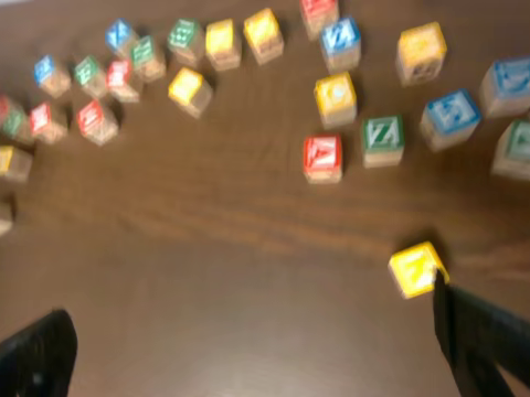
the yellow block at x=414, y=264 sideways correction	0.12 metres right
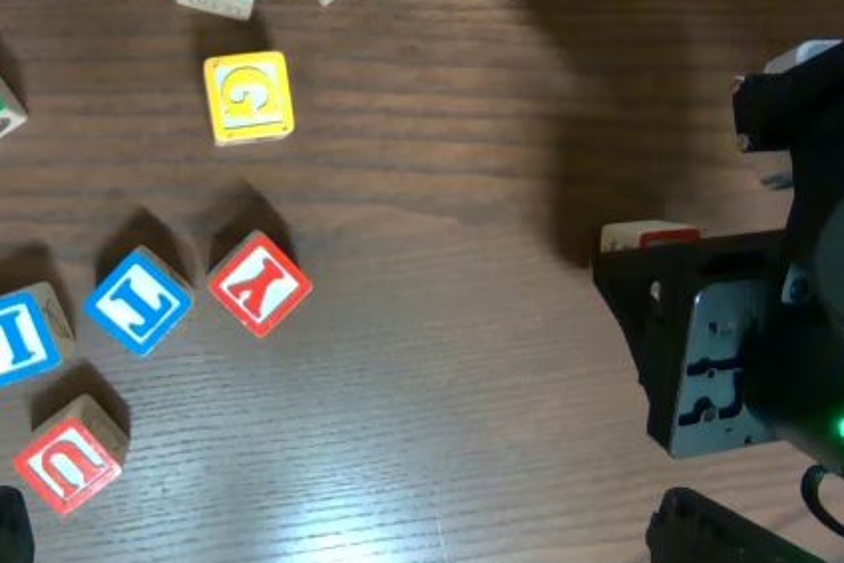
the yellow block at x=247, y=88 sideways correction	0.03 metres left
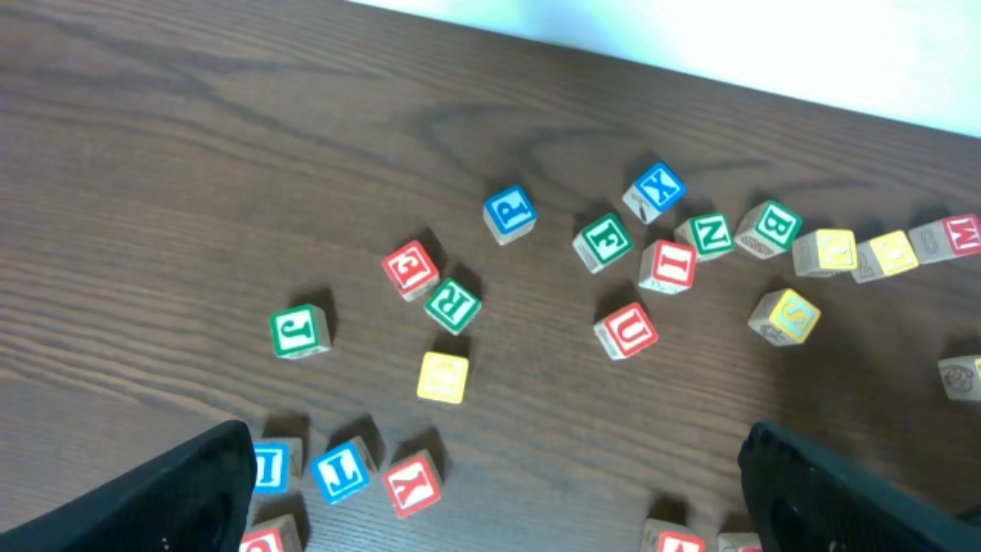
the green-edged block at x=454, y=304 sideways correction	0.03 metres left
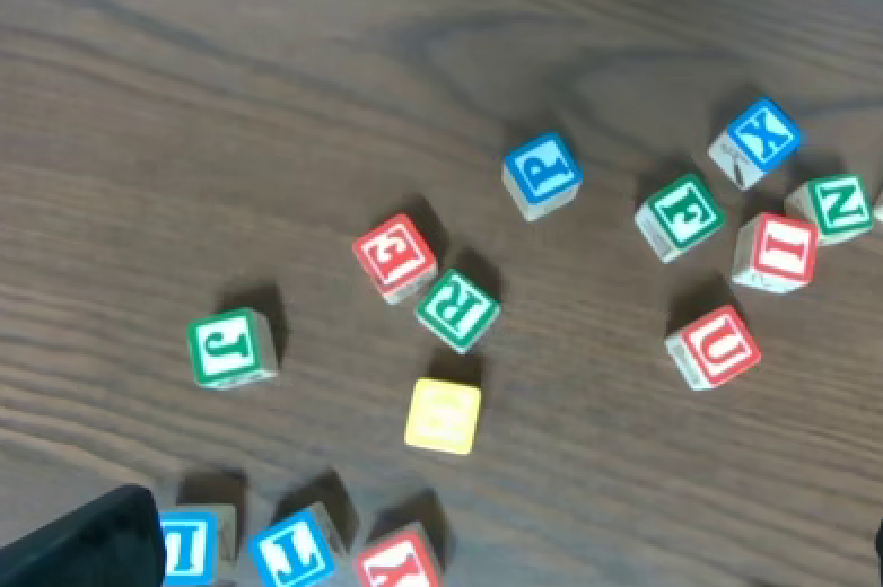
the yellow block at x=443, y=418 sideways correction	0.03 metres left
